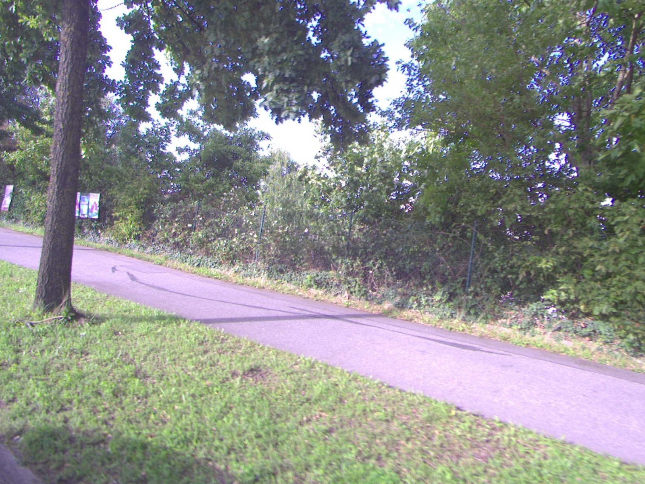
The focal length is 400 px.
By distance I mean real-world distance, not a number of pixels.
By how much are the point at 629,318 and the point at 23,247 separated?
1485 cm

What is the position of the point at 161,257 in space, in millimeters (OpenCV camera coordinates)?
(-4795, 441, 12235)

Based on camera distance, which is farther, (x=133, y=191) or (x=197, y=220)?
(x=133, y=191)

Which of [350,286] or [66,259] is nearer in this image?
[66,259]

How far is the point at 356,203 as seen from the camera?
11.5 m

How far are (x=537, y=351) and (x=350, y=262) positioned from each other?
3992 mm

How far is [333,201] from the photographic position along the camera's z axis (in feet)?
35.0

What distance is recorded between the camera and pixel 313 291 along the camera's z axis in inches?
352

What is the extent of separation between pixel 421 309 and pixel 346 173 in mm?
4196

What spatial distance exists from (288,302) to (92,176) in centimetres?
1173

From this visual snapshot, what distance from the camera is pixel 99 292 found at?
7.27m

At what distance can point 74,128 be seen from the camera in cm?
502

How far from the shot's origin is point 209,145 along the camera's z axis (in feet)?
44.0

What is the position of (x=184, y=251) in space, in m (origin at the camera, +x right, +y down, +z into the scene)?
(-3.90, 0.28, 11.60)

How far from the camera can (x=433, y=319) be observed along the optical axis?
7.18m

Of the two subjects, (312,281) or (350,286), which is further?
(312,281)

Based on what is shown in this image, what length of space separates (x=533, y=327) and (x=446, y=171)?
3009mm

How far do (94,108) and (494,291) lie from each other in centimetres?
775

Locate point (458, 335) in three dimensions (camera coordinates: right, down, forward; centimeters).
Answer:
(224, 148, 636)

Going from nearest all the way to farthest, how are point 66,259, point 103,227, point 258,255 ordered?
point 66,259, point 258,255, point 103,227

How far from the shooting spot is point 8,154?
65.5 ft

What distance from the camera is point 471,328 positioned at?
22.2 ft

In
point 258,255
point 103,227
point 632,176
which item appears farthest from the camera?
point 103,227
